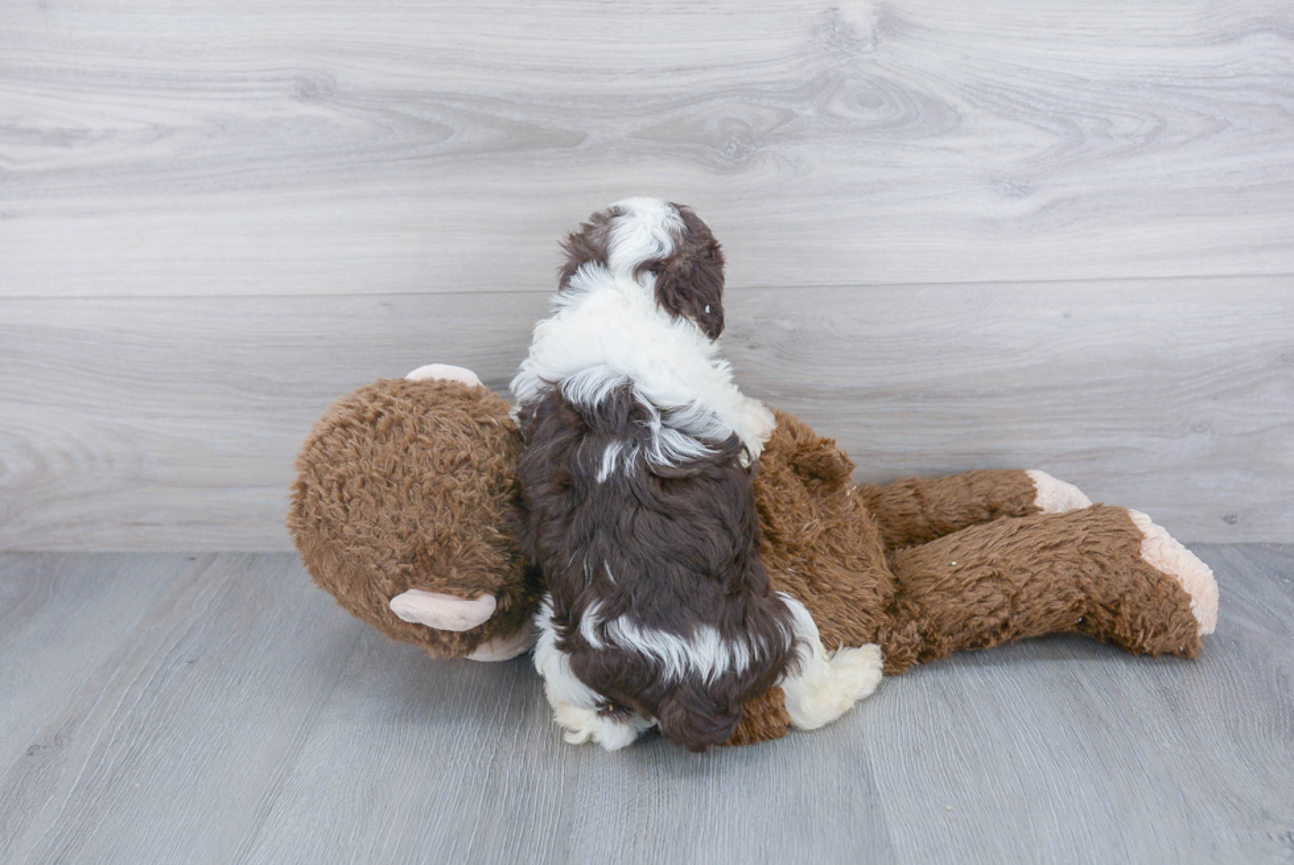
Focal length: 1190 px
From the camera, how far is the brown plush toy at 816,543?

Depth: 656 millimeters.

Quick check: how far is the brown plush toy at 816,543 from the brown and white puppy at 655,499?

Around 119 millimeters.

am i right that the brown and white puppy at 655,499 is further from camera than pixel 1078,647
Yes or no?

No.

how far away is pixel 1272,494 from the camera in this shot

I'd say 783 millimeters.

